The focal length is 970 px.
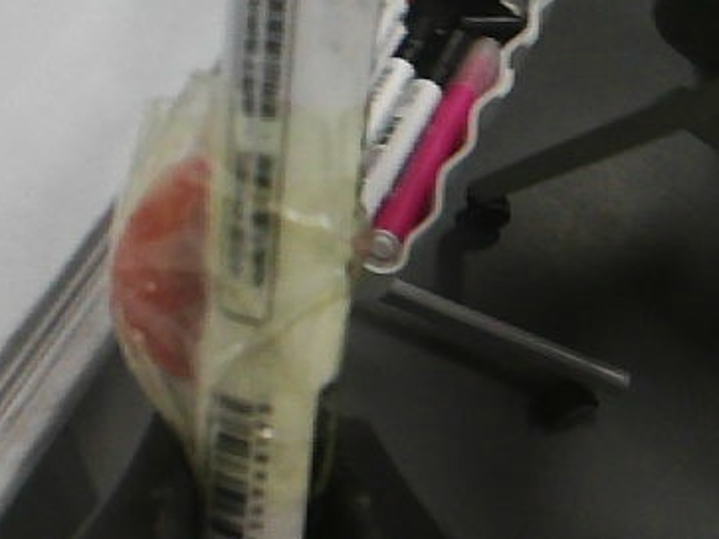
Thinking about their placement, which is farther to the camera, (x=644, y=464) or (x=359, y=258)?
(x=644, y=464)

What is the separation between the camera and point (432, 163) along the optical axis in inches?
16.74

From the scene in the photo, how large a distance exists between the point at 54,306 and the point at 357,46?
13.3 cm

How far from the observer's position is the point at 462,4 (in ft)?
1.574

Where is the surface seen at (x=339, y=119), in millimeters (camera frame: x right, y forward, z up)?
(-2, 86, 13)

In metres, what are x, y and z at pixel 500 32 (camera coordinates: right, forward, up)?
(0.068, 0.474, 0.115)

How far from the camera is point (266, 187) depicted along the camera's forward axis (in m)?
0.086

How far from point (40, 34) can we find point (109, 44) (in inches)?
0.68

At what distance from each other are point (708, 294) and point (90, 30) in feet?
3.936

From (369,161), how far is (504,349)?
77.5cm

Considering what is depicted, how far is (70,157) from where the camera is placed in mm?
203

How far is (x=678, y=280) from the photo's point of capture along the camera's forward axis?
1.296 metres

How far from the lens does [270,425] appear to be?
0.308 feet

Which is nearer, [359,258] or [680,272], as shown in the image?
[359,258]

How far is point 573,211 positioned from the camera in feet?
4.297

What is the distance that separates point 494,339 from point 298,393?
1071 mm

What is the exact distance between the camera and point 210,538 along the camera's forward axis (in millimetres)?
98

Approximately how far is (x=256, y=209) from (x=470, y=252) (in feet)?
3.847

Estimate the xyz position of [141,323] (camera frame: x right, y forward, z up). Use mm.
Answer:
(-24, 105, -6)

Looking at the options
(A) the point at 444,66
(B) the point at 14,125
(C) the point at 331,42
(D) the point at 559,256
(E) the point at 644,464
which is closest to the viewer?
(C) the point at 331,42

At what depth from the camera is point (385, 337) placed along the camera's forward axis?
1167 mm

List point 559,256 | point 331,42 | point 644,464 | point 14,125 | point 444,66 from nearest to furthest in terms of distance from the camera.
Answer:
point 331,42, point 14,125, point 444,66, point 644,464, point 559,256
